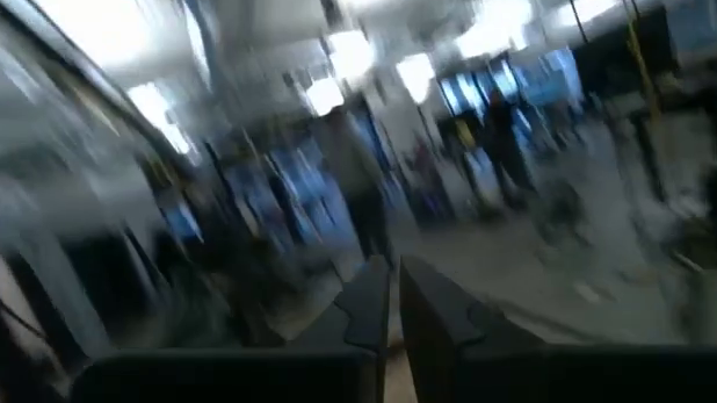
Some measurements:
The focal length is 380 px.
So how far away from us is the point at (349,149) in this picture, in metres? Leave out the unit.
=> 4.21
Distance between the point at (282,64) and the point at (99,47) please
In metres, please. Leave out the unit.
=> 1.69
How much distance separates the camera from the point at (282,64), in metres? Leave out the unit.
=> 4.15
Camera-to-point at (99,47) range, in metres? Leave out the unit.
=> 3.37
From the camera, how far is the point at (519,227), in metres? Leave out the unit.
=> 3.89
Distance of the point at (592,113) from the lens, in metres? Leave out the unit.
=> 3.55
Camera distance of the point at (158,144), in metres? Leave out the unit.
=> 3.88
How far does the camera sit from the point at (356,228), in metres? Leave out the unit.
=> 4.22
